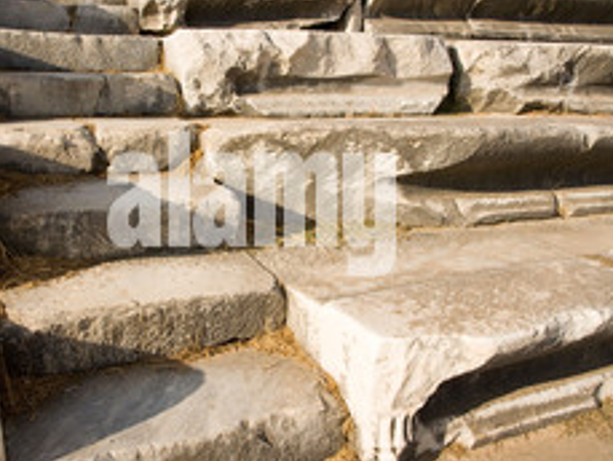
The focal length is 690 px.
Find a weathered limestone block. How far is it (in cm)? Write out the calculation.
Pixel: (306, 68)
Opposite edges: (167, 65), (451, 73)
Apparent size = √((451 - 167)² + (73 - 65)²) = 284 px
True size ≈ 100.0 cm
Depth = focal length · true size / apparent size = 690 · 100.0 / 284 = 243.0 cm
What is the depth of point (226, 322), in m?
1.656
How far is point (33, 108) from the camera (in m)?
2.218
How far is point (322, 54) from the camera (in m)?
2.434
